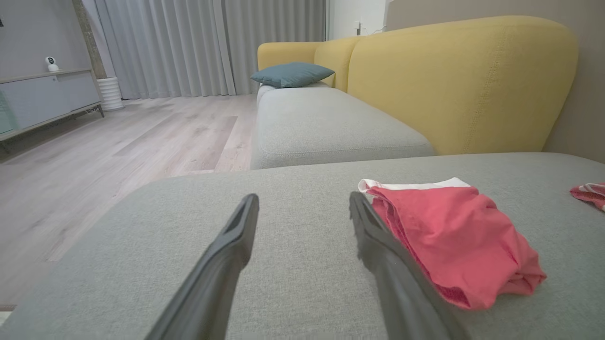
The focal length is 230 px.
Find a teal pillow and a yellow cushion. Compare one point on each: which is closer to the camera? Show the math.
Teal pillow: at (295, 74), depth ≈ 161.5 cm
Yellow cushion: at (469, 78), depth ≈ 60.9 cm
Compare the depths: 60.9 < 161.5
Closer: yellow cushion
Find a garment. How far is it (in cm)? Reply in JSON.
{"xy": [475, 256], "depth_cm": 20.1}
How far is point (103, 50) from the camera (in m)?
2.933
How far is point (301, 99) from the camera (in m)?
1.143
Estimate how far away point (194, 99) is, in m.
3.169
